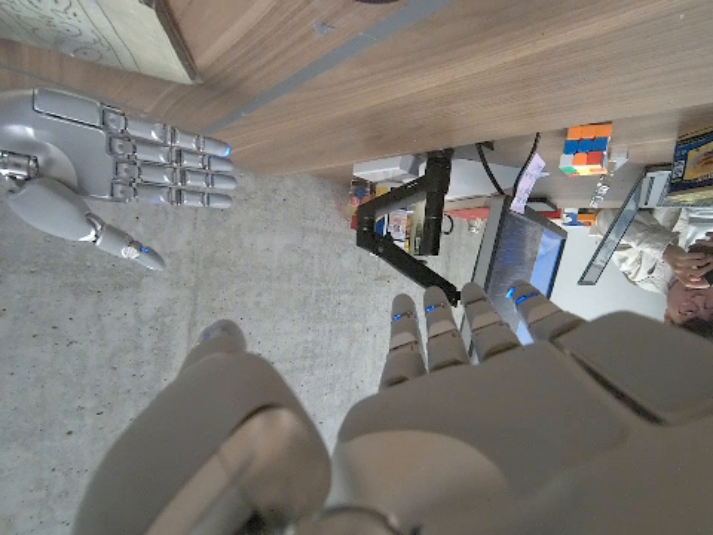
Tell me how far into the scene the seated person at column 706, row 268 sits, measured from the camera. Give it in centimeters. That's 94 centimeters.
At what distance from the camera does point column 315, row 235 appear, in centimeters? About 109 centimeters.
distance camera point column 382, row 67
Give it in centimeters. Roughly 34 centimeters.
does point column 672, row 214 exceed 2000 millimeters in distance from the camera no
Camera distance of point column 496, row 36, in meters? Roughly 0.27 meters.
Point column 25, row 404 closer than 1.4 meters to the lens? yes
